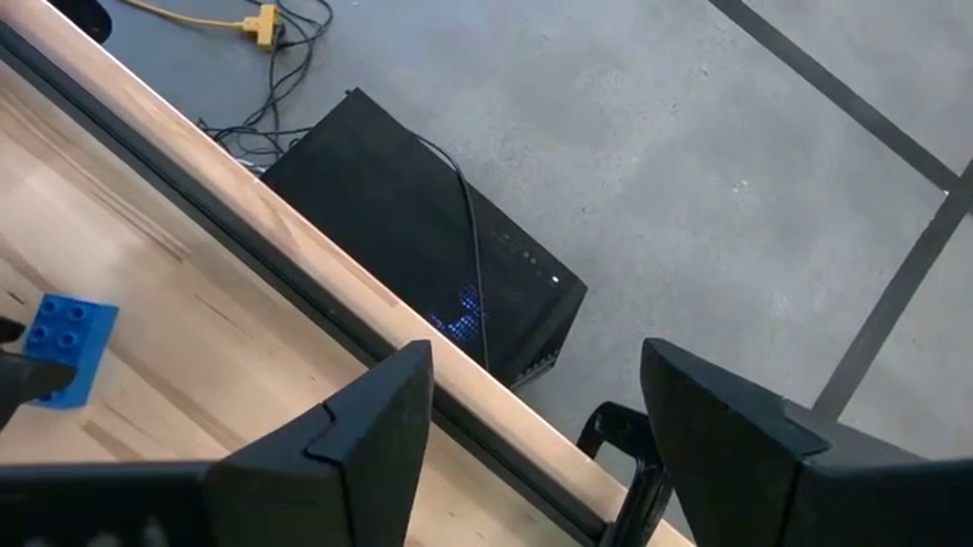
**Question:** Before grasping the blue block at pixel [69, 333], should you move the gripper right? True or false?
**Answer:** False.

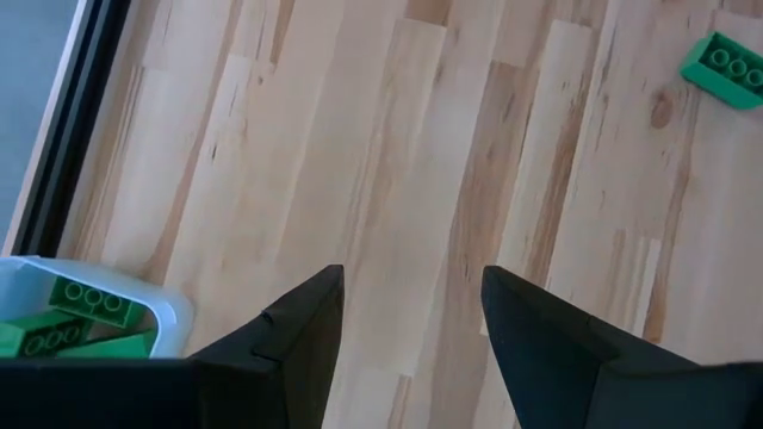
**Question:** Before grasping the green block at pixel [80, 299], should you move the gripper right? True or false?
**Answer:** False.

